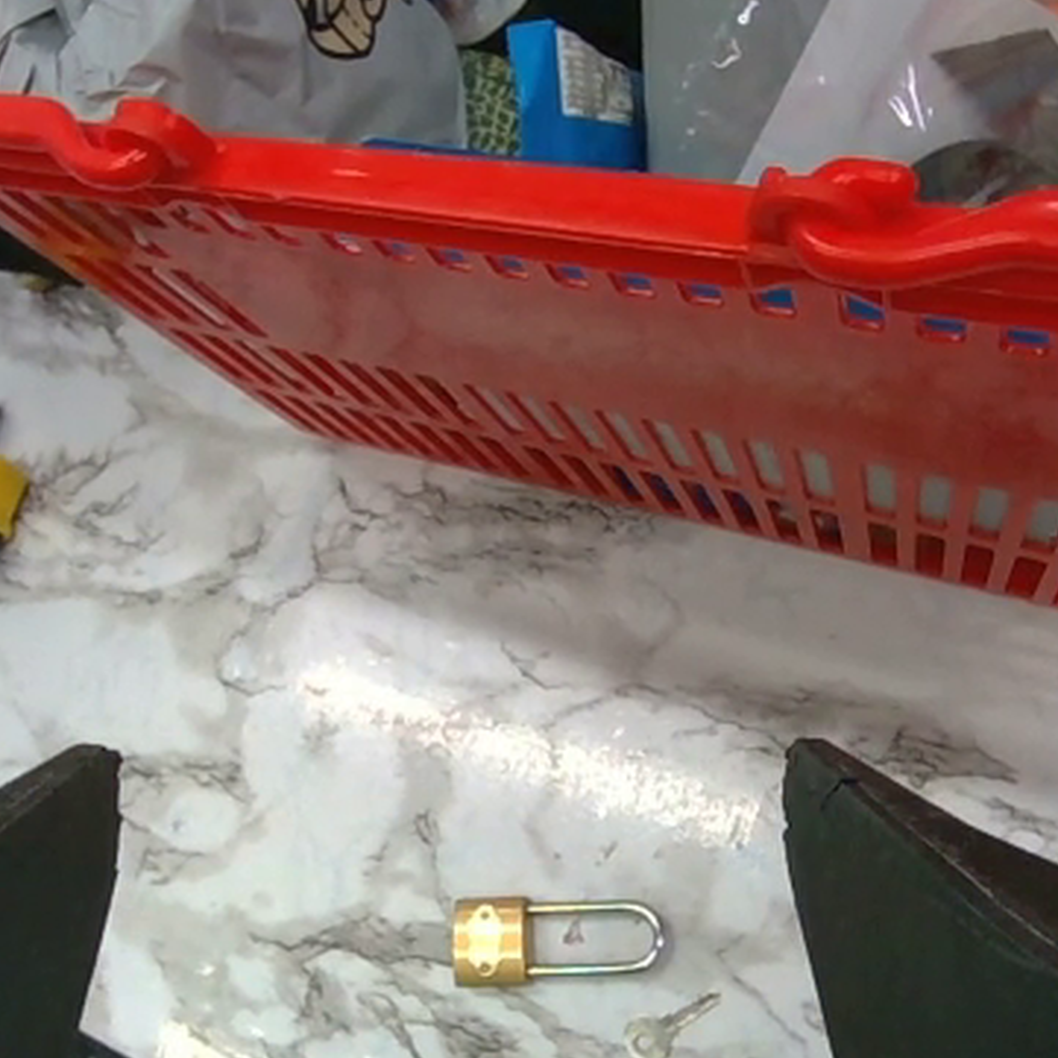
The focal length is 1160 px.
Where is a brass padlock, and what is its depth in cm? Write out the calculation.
Position in the image: (490, 927)
Endpoints: (452, 942), (663, 942)
Apparent size = 663 - 452 = 211 px
Actual size ≈ 7.2 cm
Distance = focal length × actual size / apparent size = 1160 × 7.2 / 211 = 39.6 cm
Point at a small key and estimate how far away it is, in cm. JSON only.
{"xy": [652, 1033], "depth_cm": 37.8}
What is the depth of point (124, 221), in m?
0.32
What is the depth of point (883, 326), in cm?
22.9
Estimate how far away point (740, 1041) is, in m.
0.37
